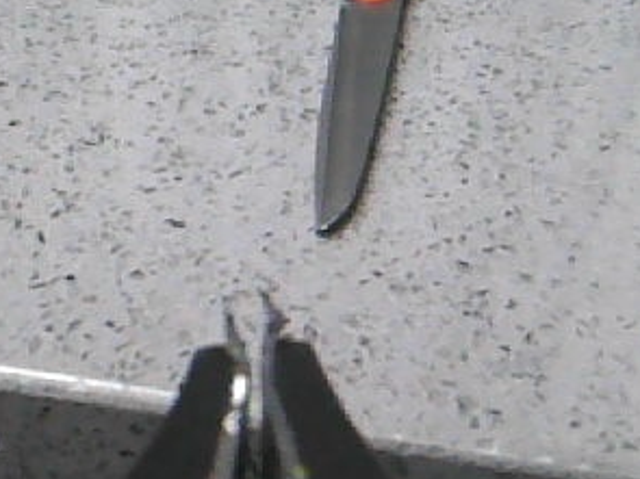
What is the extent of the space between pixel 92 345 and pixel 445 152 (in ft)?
0.280

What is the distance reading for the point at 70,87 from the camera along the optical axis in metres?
0.226

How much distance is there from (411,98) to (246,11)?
50 mm

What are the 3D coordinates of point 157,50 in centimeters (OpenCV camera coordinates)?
(-3.7, -4.3, 23.9)

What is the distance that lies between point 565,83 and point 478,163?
38 mm

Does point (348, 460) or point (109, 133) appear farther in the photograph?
point (109, 133)

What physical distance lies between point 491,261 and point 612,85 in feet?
0.226

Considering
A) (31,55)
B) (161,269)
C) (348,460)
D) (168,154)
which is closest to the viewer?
(348,460)

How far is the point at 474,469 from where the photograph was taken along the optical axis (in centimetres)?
16.8

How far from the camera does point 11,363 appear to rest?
17.2cm

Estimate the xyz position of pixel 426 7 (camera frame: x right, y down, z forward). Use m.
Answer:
(0.027, -0.058, 0.262)

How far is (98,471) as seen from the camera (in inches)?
7.07

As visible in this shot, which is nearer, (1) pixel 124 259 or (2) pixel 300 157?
(1) pixel 124 259

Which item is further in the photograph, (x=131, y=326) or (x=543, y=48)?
(x=543, y=48)

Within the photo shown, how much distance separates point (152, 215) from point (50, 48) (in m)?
0.062

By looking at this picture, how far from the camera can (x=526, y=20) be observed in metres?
0.261

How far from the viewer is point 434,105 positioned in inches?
9.13

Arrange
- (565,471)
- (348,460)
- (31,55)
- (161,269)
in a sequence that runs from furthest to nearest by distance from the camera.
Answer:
(31,55)
(161,269)
(565,471)
(348,460)

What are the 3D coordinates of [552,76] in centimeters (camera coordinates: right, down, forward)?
(5.3, -3.7, 24.3)

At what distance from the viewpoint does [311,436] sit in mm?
86

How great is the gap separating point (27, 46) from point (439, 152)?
0.097 meters

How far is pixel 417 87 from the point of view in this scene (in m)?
0.236

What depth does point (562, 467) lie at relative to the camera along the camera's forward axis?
0.167 meters
